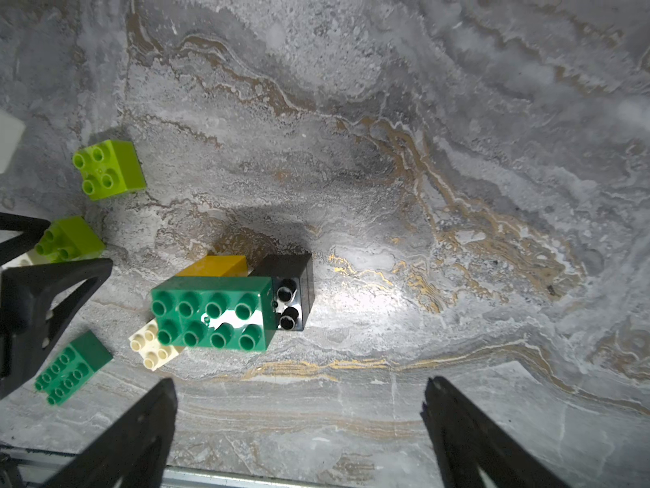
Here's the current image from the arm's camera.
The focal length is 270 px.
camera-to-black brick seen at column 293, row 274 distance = 0.153 meters
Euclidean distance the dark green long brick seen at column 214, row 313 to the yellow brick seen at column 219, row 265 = 0.043 meters
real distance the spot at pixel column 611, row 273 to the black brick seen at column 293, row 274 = 0.179 meters
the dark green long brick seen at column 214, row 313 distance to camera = 0.135 meters
